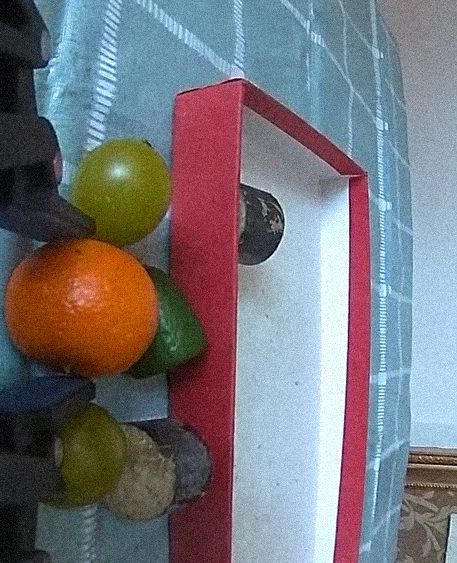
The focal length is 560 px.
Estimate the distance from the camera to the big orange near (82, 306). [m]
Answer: That's 0.13 m.
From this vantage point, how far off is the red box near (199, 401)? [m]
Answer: Estimated at 0.21 m.
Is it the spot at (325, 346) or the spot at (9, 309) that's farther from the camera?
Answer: Farther: the spot at (325, 346)
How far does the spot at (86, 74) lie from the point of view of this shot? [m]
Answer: Roughly 0.19 m.
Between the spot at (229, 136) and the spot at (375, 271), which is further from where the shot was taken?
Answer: The spot at (375, 271) sits farther back.
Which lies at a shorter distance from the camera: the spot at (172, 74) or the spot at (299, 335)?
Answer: The closer one is the spot at (172, 74).
